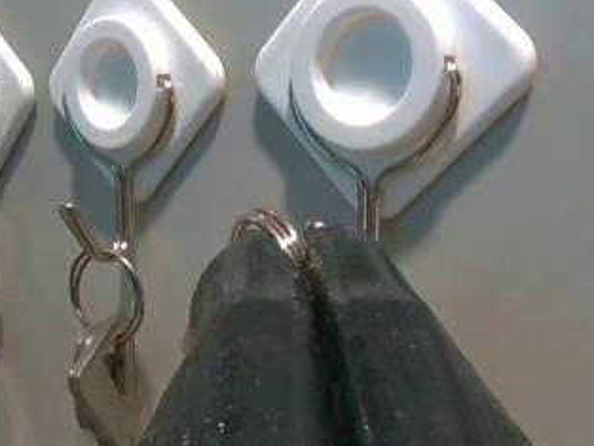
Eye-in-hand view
**Question:** Which is closer to where the photo was taken from, the spot at pixel (x=234, y=321) or the spot at pixel (x=6, y=205)?
**Answer:** The spot at pixel (x=234, y=321).

**Question:** Which is nearest the camera out of the spot at pixel (x=363, y=238) and the spot at pixel (x=589, y=285)?
**Answer:** The spot at pixel (x=363, y=238).

**Question:** Checking: how far is the spot at pixel (x=418, y=42) from my camera right now? Measure in m.
**Answer:** 0.126 metres.

**Question:** Depth comparison between the spot at pixel (x=501, y=147) and the spot at pixel (x=129, y=315): which is farther?
**Answer:** The spot at pixel (x=129, y=315).

**Question:** Please compute the straight-line distance between the spot at pixel (x=418, y=42) and the spot at pixel (x=129, y=315). Measure in m.
**Answer:** 0.091 metres.

**Question:** Between the spot at pixel (x=6, y=205) and the spot at pixel (x=234, y=321), how far is it? Measure in m.
**Answer:** 0.147 metres.

**Question:** How much distance lies between the spot at pixel (x=363, y=238) and the spot at pixel (x=589, y=285), point to point? Measure in m.
**Answer:** 0.042 metres.

